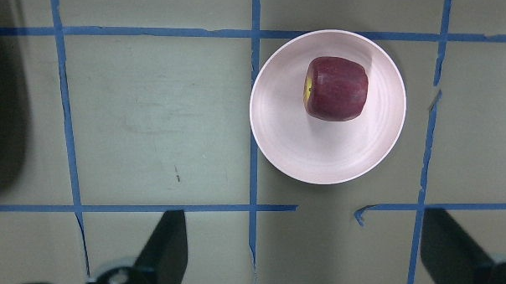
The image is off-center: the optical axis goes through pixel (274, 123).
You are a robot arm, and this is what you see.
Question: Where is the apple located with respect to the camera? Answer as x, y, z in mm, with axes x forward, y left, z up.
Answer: (431, -67, 39)

